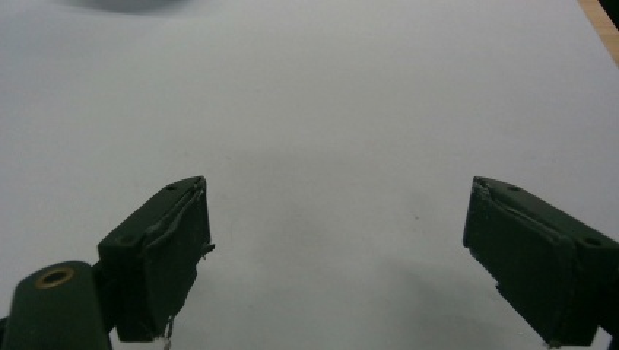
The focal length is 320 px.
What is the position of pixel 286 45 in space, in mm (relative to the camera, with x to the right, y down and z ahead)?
(-16, -91, 225)

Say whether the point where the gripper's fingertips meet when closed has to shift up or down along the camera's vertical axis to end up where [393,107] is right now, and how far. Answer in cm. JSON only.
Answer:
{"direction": "up", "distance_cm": 4.5}

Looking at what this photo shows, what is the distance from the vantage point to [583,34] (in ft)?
0.736

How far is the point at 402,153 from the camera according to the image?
0.520 ft

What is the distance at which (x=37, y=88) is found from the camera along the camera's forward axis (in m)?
0.198

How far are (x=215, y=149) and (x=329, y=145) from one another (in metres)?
0.058

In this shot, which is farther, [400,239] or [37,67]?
[37,67]

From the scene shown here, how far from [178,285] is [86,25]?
0.884 ft

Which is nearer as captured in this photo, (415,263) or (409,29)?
(415,263)

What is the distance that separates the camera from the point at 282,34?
235 mm

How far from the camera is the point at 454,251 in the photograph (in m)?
0.126

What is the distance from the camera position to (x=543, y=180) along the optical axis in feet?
0.480

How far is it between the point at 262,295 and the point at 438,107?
137mm

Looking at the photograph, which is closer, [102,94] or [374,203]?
[374,203]

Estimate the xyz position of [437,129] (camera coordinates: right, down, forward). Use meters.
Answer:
(0.068, -0.024, 0.169)

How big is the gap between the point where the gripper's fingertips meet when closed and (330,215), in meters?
0.028

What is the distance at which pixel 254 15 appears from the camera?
25.6cm

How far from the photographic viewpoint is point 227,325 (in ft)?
0.363

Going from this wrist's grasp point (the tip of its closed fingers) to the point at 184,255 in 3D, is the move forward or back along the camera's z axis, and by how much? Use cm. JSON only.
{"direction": "back", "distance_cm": 3.4}

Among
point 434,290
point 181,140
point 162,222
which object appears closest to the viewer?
point 162,222

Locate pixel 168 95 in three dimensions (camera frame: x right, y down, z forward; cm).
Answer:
(-8.5, -4.8, 19.1)

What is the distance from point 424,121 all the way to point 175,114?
13.8 centimetres

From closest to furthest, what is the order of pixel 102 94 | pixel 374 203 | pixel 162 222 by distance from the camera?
pixel 162 222 < pixel 374 203 < pixel 102 94

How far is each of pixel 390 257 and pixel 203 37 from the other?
0.676ft

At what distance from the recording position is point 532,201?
7.6 centimetres

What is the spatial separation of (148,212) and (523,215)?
8.7cm

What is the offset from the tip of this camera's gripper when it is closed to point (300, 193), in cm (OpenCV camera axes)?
(-1.3, 0.2, 3.3)
